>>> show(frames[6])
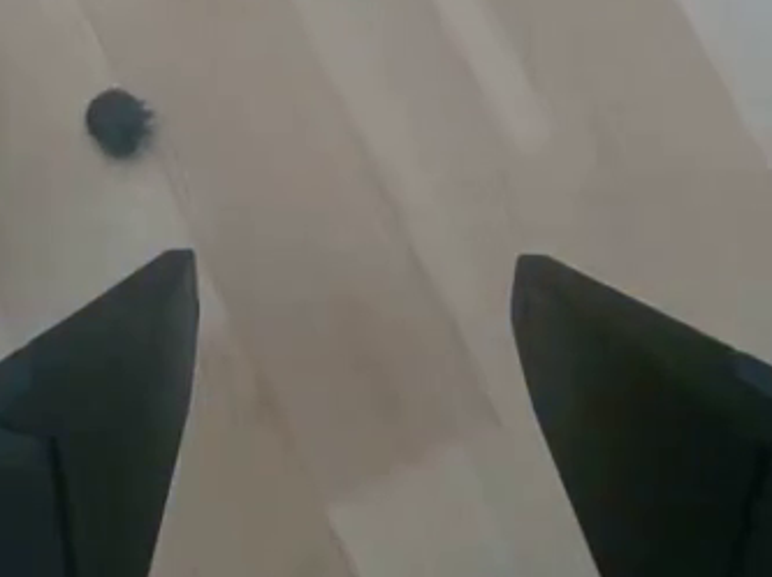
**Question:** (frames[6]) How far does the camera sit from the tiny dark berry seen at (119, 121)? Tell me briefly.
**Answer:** Its depth is about 18.3cm.

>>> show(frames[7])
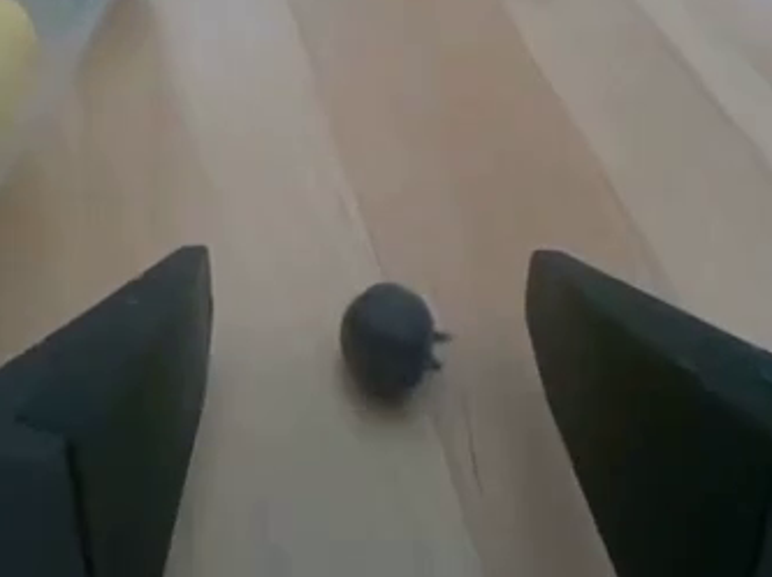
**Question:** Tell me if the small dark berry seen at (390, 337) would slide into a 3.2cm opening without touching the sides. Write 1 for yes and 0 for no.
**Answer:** 1

